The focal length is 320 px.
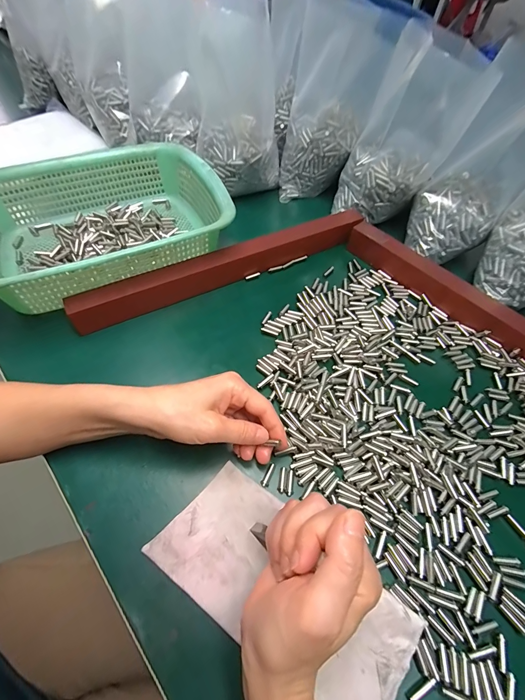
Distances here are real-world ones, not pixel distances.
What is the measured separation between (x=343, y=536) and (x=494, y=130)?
439 millimetres

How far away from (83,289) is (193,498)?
0.248 metres

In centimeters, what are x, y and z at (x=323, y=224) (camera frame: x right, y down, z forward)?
(8.5, -17.3, 43.7)

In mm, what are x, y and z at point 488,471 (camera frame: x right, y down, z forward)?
(206, 111, 287)

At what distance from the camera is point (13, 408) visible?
24.6cm

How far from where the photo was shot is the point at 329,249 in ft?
1.525

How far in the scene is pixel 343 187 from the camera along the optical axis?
479 millimetres

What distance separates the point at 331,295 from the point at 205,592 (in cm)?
33.0

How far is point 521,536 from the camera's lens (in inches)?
10.29

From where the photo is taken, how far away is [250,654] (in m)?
0.164

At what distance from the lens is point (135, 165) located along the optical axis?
1.502 ft

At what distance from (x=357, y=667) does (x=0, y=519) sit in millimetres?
674

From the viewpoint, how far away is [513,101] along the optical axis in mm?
324

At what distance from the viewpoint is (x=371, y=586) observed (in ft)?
0.541

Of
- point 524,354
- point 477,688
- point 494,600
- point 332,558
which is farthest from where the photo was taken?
point 524,354

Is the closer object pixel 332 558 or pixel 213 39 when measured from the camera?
pixel 332 558

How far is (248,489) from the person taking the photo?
0.889 ft

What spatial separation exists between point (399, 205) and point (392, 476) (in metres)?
0.374

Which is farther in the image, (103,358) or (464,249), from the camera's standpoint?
(464,249)

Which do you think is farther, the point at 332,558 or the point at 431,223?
the point at 431,223

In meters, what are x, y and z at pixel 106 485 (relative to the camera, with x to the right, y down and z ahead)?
(-0.133, 0.116, 0.270)

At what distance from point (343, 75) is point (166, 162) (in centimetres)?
26.3

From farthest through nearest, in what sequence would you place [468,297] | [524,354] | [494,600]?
[468,297] → [524,354] → [494,600]
